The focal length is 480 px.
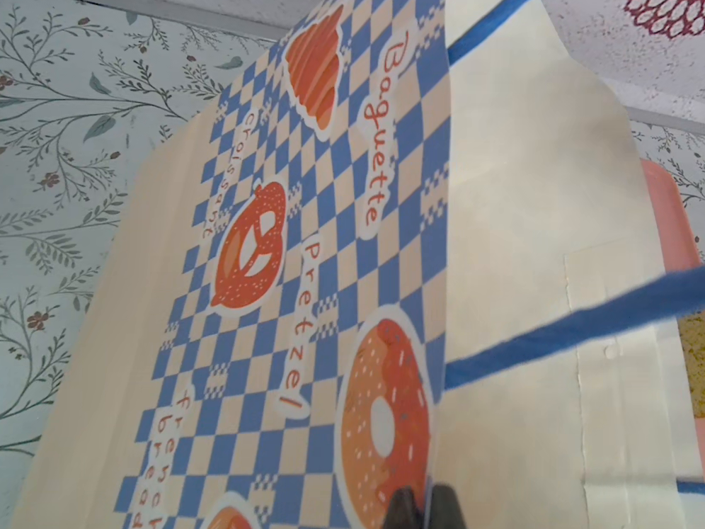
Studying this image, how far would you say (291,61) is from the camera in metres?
0.190

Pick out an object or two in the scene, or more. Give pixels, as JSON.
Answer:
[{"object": "paper bag", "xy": [133, 294]}]

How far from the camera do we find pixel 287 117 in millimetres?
181

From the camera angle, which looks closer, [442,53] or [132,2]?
[442,53]

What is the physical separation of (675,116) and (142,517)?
2.379 feet

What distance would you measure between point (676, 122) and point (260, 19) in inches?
21.42

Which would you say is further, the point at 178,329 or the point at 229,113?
the point at 229,113

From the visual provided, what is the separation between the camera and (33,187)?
1.436 ft

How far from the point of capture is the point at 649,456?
20.1cm

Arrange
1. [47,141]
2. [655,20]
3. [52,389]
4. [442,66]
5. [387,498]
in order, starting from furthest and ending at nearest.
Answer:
[655,20], [47,141], [52,389], [442,66], [387,498]

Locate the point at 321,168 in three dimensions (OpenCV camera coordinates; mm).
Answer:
(-9, -29, 154)

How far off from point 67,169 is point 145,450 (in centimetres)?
33.8

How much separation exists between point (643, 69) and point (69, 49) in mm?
640

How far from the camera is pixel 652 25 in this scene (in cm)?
50.0

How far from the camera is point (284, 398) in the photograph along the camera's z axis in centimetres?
13.8

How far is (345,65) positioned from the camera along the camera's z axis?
0.156 m

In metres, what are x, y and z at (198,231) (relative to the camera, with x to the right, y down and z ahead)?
(-0.062, -0.014, 0.212)

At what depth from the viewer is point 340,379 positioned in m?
0.120
